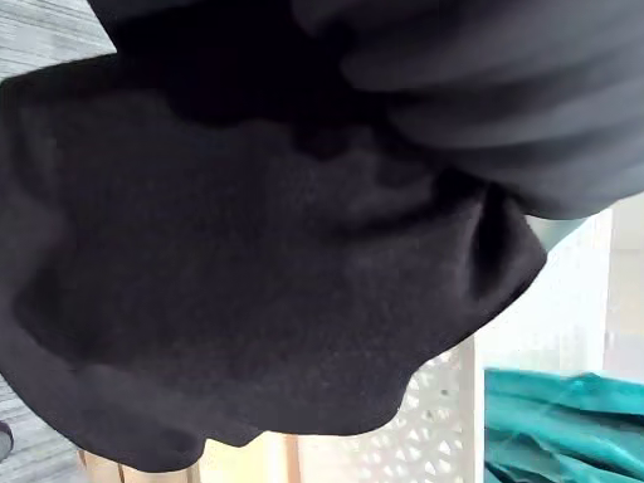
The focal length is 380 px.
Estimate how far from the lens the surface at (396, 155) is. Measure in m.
I'd say 0.071 meters.
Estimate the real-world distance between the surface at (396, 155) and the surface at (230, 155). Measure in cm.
~3.4 centimeters
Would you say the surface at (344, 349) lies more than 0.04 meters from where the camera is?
yes
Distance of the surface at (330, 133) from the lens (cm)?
7.3 centimeters from the camera.
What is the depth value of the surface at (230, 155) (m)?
It's about 0.079 meters away.
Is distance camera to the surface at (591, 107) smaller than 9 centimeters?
yes
